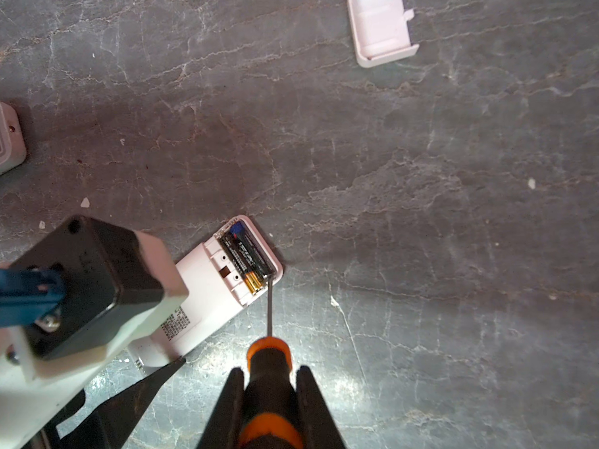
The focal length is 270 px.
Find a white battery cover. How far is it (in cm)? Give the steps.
Position in the image: (381, 35)
Edge pixels: (352, 34), (407, 26)
Size in pixels = √((407 - 352)² + (34 - 26)²) = 56 px
Physical size ≈ 3.6 cm
Distance = focal length · physical size / size in pixels = 270 · 3.6 / 56 = 17.4 cm
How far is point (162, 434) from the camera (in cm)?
21.0
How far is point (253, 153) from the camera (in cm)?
20.3
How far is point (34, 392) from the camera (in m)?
0.095
